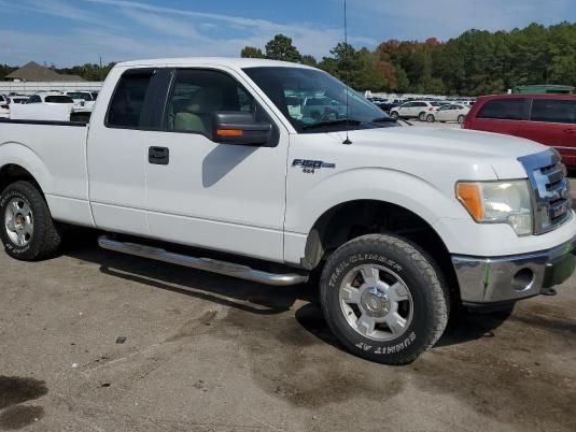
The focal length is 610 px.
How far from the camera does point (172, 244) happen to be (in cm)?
545

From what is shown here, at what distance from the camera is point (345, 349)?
4.22 m

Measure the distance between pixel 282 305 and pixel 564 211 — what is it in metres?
2.27

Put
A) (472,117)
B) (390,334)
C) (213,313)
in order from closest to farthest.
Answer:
(390,334), (213,313), (472,117)

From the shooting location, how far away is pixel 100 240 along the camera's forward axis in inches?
211

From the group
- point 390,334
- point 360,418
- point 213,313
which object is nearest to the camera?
point 360,418

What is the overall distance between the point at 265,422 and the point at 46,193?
11.5 ft

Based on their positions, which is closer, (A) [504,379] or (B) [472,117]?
(A) [504,379]

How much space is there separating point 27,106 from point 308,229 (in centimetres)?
418

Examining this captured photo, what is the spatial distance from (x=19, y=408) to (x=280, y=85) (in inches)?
110

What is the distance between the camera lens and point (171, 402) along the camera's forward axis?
138 inches

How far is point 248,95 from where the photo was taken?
4.51 metres

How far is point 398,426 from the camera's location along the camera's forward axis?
329 centimetres

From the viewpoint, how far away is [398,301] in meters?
3.90

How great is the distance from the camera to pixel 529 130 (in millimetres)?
12705

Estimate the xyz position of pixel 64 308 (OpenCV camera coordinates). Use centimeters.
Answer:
(-181, 75, 493)

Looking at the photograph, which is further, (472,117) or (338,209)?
(472,117)

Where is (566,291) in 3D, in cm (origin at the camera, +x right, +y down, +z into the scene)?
(245, 67, 550)

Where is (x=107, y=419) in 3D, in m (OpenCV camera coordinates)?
(-0.98, 1.10, 3.30)

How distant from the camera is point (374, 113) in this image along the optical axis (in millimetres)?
5107

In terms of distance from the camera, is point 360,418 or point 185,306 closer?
point 360,418

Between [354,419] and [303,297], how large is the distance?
2063 mm

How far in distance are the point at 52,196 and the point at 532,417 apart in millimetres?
4402
